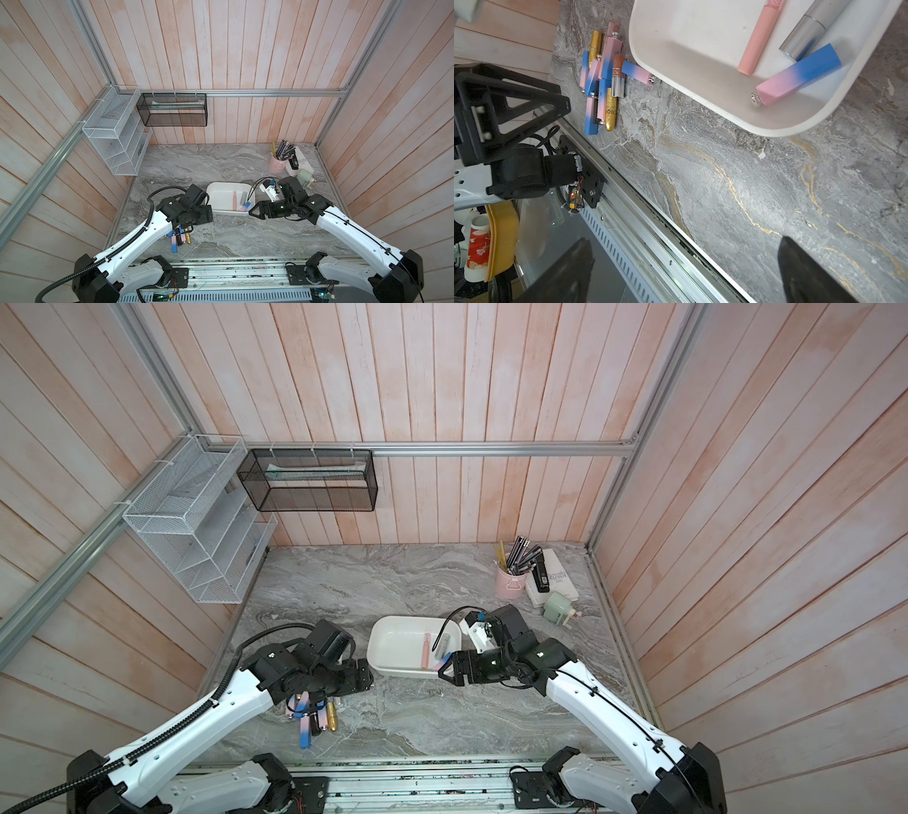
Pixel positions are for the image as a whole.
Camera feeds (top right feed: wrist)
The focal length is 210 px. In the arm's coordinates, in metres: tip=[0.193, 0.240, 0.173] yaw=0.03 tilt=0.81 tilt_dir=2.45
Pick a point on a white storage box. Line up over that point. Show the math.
White storage box: at (707, 4)
Going straight down, the gripper lands at: (786, 185)
Error right in the image: about -0.092 m
Error up in the image: about 0.207 m
Image right, in the arm's axes = (cos(yaw), sin(yaw)) = (cos(0.03), sin(0.03)) = (1.000, 0.030)
Image up, in the arm's axes = (-sin(yaw), cos(yaw)) = (-0.030, 1.000)
Move = error right * image right + error up * image up = -0.092 * (1.000, 0.030) + 0.207 * (-0.030, 1.000) = (-0.098, 0.204) m
Target = tip + move = (0.193, 0.240) + (-0.098, 0.204) = (0.095, 0.444) m
Distance to move = sqrt((-0.098)^2 + 0.204^2) = 0.226 m
Lined up before moving (within 0.02 m)? 0.226 >= 0.02, so no
